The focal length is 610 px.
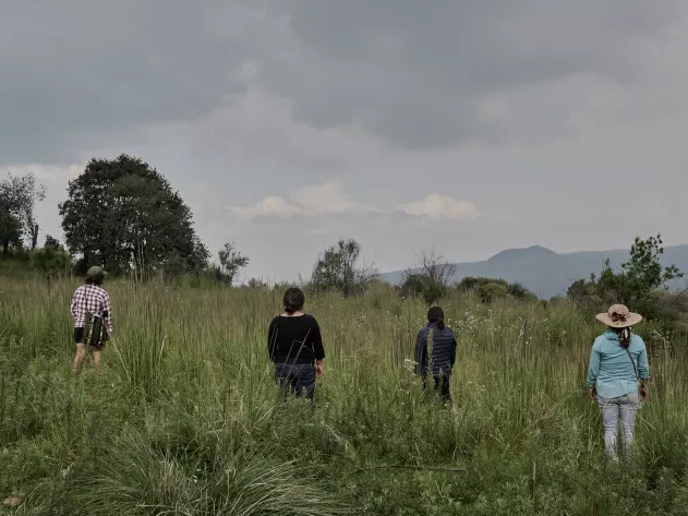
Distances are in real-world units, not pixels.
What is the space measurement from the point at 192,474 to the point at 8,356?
5882 millimetres

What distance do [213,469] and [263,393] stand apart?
41.4 inches

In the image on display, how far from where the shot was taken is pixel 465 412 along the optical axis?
5749 mm

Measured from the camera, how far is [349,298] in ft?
56.0

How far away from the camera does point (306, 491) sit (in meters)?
4.05

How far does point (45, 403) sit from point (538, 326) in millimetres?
8963

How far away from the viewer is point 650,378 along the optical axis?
7.02 m

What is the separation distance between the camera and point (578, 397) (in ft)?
22.3

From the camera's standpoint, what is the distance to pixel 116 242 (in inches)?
1376

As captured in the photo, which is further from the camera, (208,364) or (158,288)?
(158,288)

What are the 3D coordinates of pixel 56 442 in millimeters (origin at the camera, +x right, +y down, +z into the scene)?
(-2330, 1493, 4988)

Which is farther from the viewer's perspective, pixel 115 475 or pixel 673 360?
pixel 673 360

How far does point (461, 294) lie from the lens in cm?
1807

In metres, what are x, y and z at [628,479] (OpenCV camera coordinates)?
(1.96, 1.53, 4.18)

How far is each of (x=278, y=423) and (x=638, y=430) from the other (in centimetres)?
341

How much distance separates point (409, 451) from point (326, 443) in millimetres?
748

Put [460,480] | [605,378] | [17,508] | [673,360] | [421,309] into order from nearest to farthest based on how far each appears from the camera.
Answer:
[17,508] → [460,480] → [605,378] → [673,360] → [421,309]

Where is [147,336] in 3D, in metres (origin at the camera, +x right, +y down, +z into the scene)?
(-2.30, 0.92, 7.19)

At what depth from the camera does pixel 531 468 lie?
16.0ft

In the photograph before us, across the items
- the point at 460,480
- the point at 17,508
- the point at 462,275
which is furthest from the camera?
the point at 462,275

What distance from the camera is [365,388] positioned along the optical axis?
617 cm

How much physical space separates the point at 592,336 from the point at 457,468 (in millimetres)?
8305

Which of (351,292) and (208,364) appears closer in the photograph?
(208,364)
